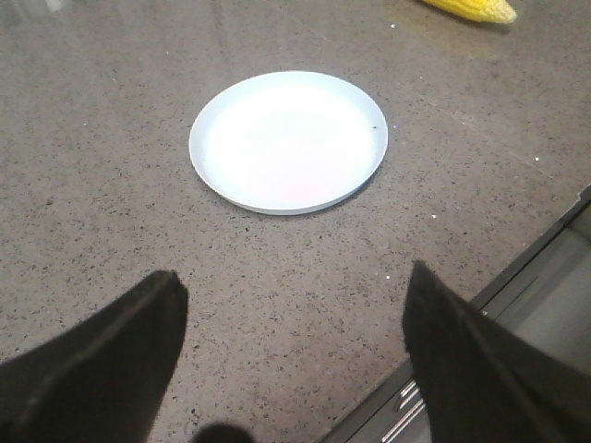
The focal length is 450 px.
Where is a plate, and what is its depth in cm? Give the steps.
Position in the image: (286, 143)
Edges: (189, 143), (387, 143)
Size in pixels = 387 - 189 = 198 px
True size ~ 18.2 cm
Distance = focal length * true size / size in pixels = 450 * 18.2 / 198 = 41.4 cm
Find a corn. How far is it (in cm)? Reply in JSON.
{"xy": [497, 16], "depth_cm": 51.8}
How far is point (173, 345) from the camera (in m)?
0.106
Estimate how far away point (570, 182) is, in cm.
39.0
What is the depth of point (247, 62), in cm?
53.1
